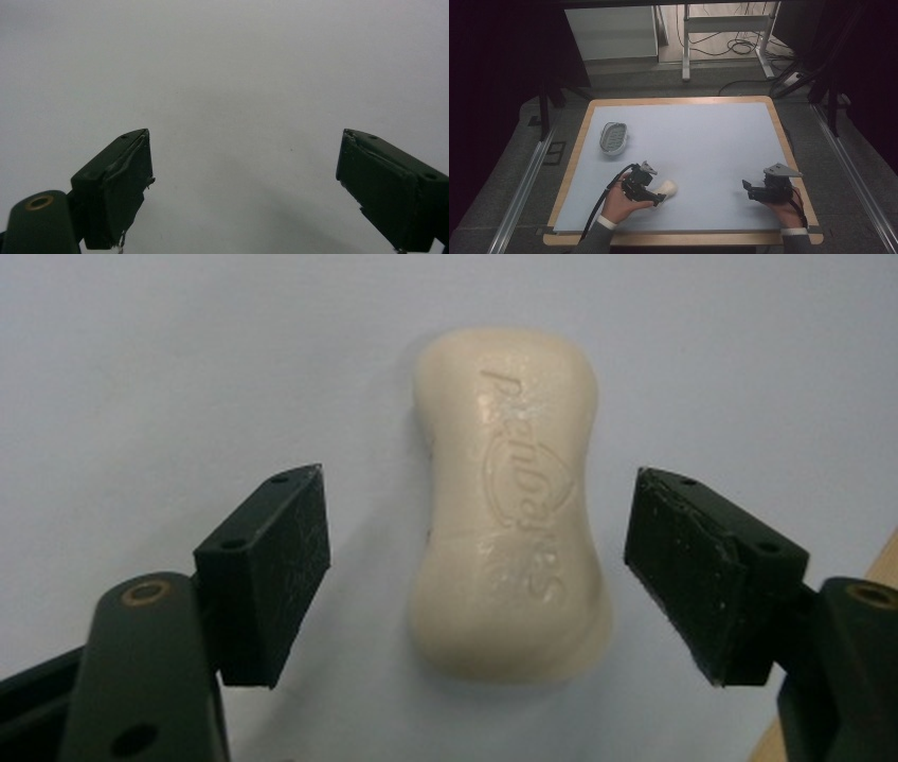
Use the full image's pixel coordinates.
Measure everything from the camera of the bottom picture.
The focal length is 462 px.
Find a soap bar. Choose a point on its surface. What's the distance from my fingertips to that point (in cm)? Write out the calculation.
Where the fingertips would meet: pixel (470, 488), depth ≈ 10.8 cm
Soap bar: pixel (507, 502), depth ≈ 10.7 cm
Ahead = object depth − fingertip depth = 10.7 − 10.8 = -0.1 cm
Right of the fingertips ≈ 0.9 cm
Down from the fingertips ≈ 0.3 cm
Distance = √(ahead² + right² + down²) = √((-0.1)² + 0.9² + 0.3²) = 1.0 cm
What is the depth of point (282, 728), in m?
0.12
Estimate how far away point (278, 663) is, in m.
0.08
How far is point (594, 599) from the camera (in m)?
0.11
